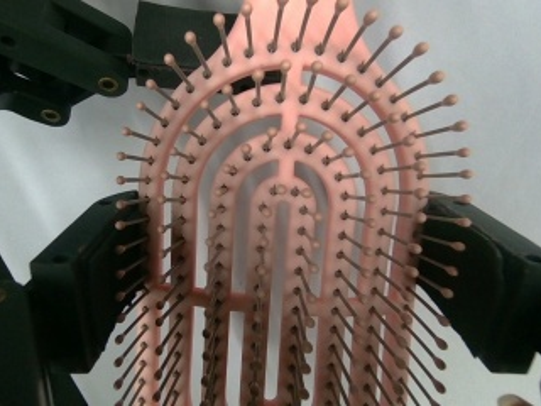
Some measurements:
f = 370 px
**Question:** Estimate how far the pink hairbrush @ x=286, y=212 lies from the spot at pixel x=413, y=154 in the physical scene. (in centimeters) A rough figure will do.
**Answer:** 3

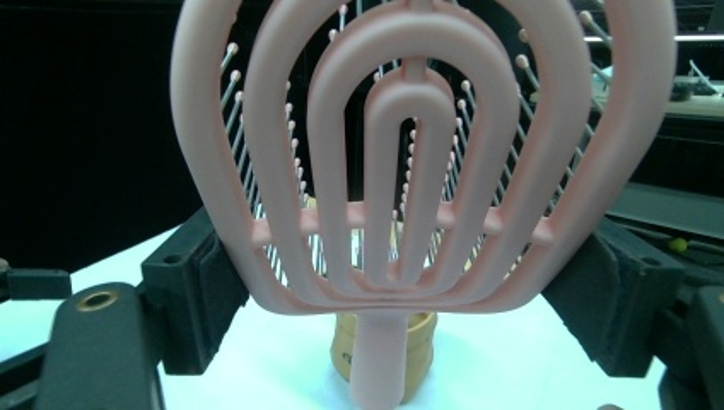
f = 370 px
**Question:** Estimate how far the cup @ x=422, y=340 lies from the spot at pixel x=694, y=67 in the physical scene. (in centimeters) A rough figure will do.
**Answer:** 147

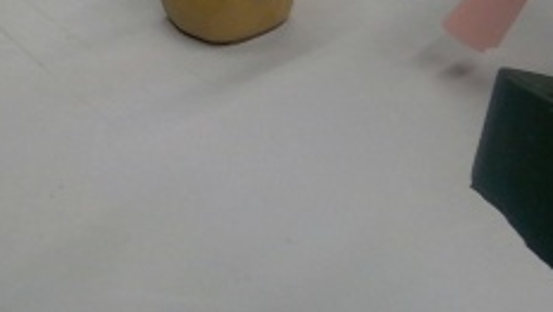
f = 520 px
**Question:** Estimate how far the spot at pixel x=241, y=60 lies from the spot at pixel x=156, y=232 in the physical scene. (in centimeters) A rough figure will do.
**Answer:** 13

